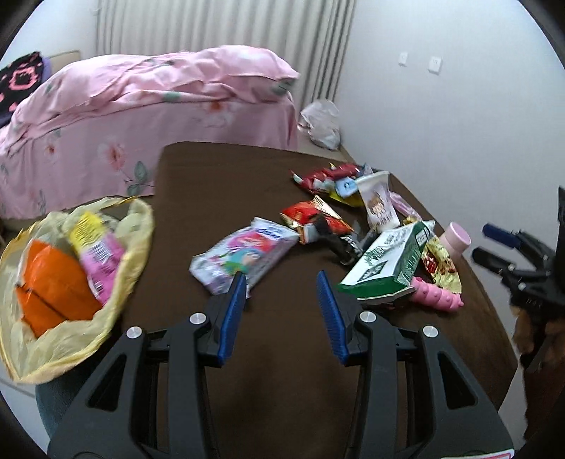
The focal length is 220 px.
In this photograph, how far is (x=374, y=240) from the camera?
0.834 ft

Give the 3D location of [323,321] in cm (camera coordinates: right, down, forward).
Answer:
(3.9, 8.5, 17.6)

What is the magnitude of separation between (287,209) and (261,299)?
12.1cm

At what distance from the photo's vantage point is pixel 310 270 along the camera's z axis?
0.715 feet

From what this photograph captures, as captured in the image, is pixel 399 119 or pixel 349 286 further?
pixel 399 119

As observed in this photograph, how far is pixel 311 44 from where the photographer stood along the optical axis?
1565 mm

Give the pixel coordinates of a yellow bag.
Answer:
(70, 282)

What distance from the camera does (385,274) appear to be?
0.155 meters

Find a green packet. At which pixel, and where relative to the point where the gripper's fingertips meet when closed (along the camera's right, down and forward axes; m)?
(384, 261), offset (0.097, -0.002, 0.052)

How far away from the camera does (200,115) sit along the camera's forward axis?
0.425 metres

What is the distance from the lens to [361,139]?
4.909 ft

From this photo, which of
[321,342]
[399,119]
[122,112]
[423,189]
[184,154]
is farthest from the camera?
[399,119]

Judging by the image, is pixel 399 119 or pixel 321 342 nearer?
pixel 321 342

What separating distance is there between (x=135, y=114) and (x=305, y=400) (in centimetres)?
60.2

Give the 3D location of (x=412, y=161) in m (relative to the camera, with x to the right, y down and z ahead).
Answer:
(0.713, -0.346, 0.978)

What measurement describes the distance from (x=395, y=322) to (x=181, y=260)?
22.3 centimetres

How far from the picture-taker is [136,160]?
1.520 feet

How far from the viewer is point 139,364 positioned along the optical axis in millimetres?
49

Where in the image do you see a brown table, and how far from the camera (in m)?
(219,183), 0.294 m

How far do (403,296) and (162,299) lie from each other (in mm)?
191

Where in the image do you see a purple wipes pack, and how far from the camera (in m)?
(244, 254), 0.182 m
